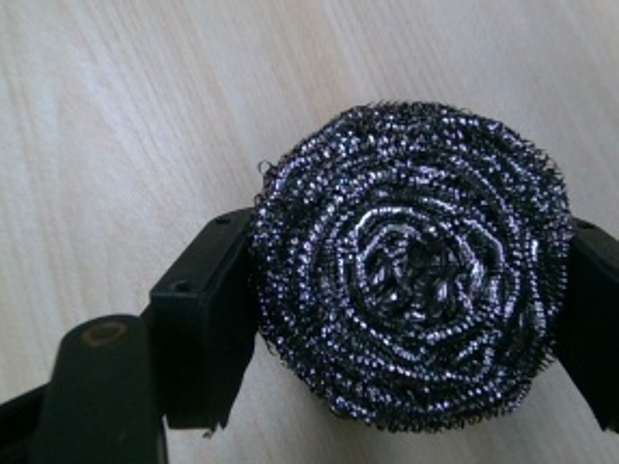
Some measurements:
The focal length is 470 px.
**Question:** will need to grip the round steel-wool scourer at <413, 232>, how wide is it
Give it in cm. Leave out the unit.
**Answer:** 4.5

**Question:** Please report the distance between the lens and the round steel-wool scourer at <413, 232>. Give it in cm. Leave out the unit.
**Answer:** 6.6

